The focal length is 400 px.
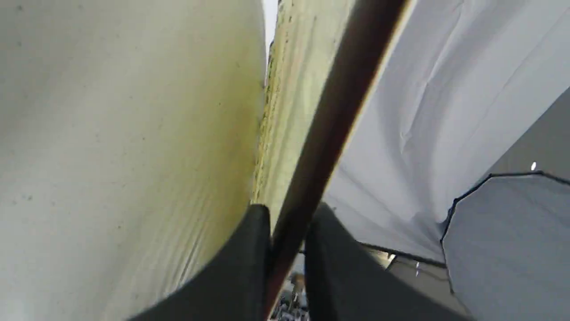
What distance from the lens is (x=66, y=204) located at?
0.400 feet

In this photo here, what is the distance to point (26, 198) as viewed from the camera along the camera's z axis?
0.104 metres

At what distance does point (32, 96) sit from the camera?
0.097 metres

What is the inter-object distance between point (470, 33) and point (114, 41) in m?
1.363

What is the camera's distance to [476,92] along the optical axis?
1.452 meters

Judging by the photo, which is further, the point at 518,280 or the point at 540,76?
the point at 518,280

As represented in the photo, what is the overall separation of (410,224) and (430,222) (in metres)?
0.108

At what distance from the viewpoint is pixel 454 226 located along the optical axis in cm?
206.6

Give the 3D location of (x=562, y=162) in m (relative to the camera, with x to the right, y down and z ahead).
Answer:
(1.425, 0.128, 2.042)

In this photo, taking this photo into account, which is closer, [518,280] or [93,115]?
[93,115]

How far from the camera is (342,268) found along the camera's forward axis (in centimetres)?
8.0

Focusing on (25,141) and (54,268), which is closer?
(25,141)

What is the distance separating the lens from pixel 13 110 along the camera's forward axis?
0.092 m

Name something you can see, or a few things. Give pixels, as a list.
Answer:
- guard (338,112)

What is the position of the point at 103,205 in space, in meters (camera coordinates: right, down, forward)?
(-0.063, 0.024, 0.144)

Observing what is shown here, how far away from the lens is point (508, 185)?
211.1cm

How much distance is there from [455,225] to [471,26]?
3.838ft

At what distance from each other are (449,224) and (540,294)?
19.09 inches
